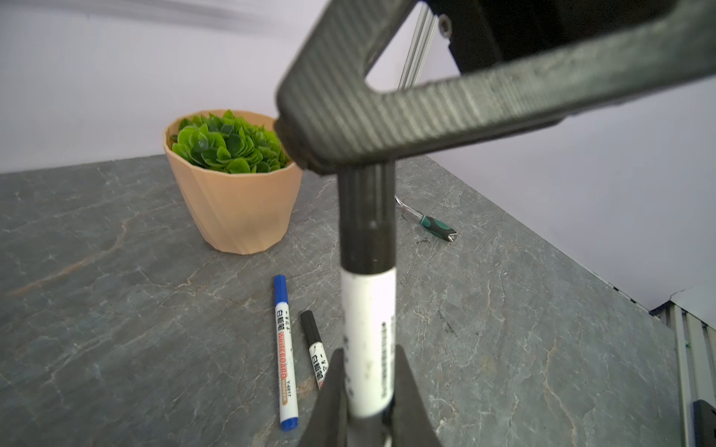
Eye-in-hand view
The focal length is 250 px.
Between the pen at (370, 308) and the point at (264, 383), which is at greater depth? The point at (264, 383)
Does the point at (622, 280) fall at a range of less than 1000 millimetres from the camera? Yep
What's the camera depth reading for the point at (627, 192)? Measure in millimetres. 463 millimetres
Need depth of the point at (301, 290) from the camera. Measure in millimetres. 298 millimetres
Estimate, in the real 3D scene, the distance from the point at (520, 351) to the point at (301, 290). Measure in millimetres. 279 millimetres
